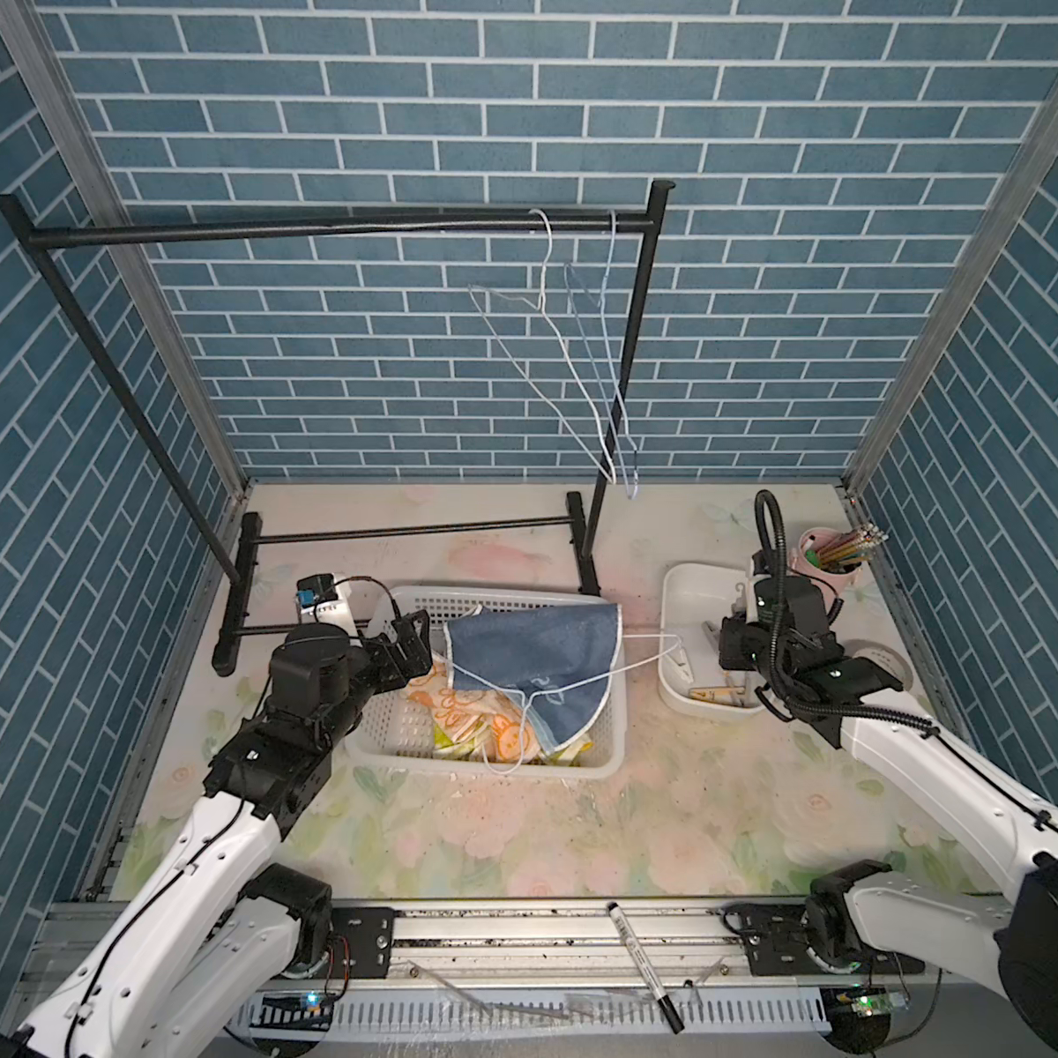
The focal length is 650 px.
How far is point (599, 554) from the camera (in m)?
1.134
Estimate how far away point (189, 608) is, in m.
1.110
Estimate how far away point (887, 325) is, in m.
1.030
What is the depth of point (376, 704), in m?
0.879
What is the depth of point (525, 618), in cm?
92.8
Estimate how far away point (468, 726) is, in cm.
88.4
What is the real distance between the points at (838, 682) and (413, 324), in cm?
78.3
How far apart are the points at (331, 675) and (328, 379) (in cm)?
66.6
